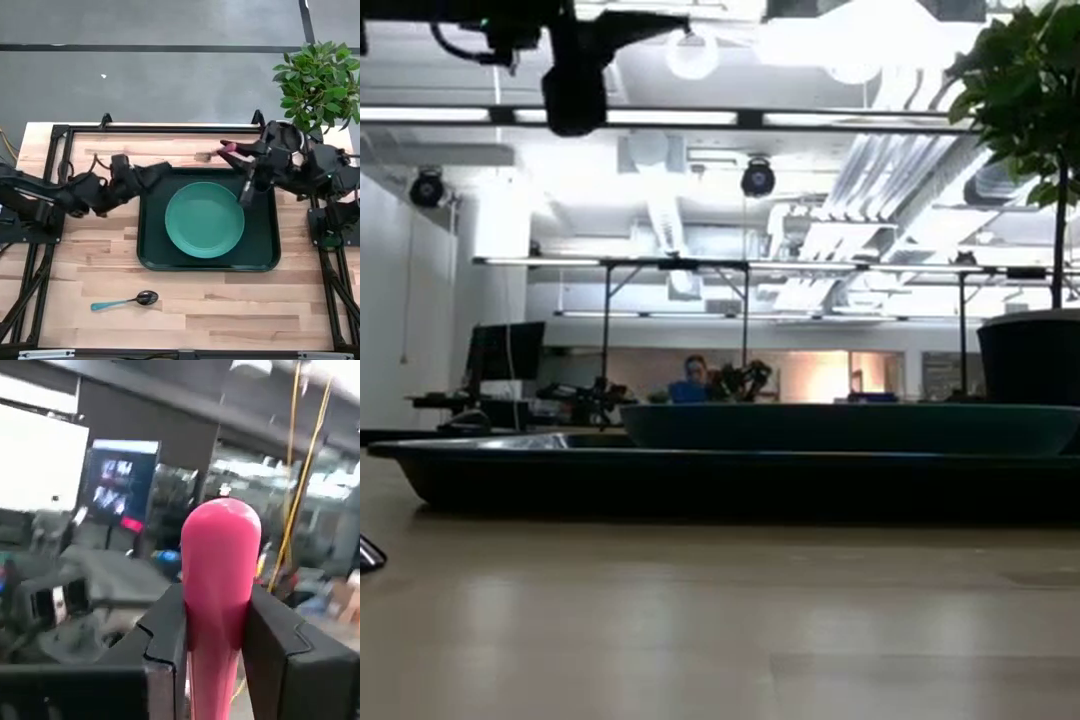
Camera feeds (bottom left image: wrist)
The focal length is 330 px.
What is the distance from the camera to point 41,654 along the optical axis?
307 mm

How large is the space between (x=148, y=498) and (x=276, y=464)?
3.490 metres

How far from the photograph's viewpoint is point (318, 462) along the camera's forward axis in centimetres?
447.4

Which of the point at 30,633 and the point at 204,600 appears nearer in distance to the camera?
the point at 204,600

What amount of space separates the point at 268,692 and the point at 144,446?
109.0 cm

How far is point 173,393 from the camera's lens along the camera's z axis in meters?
3.475

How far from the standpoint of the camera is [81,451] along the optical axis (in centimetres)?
315.7

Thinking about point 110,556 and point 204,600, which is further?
point 110,556

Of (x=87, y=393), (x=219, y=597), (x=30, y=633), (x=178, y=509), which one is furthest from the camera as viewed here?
(x=178, y=509)

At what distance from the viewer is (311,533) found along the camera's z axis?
4674mm

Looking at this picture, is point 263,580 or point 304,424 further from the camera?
point 304,424

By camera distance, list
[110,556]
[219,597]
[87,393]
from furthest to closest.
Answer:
[87,393] → [110,556] → [219,597]

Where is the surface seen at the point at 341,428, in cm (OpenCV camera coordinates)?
(217.5, -150.3, 434.9)

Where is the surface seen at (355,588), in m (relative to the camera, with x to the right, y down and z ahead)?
(2.583, 0.714, 4.755)

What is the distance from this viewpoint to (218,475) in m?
3.881

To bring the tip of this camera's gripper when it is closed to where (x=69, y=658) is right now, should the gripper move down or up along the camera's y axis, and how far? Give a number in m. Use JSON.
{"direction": "down", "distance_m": 0.088}

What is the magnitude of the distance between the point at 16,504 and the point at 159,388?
6.117 feet

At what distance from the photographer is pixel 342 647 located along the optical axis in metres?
0.060

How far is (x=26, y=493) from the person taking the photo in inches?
118.04

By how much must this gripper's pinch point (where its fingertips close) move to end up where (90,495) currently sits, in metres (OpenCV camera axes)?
(-0.393, -0.209, 1.279)

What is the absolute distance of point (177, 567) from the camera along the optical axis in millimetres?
2716

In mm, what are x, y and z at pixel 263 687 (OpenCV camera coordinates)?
(18, 31, 68)

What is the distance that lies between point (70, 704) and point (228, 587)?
5.5 centimetres

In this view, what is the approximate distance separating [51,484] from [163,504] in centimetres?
119.3

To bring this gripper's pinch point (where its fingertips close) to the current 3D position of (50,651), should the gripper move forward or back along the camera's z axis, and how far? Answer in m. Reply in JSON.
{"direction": "forward", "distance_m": 0.194}

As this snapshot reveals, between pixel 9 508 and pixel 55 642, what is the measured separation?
306.7cm

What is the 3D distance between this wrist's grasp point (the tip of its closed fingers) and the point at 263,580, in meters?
2.769
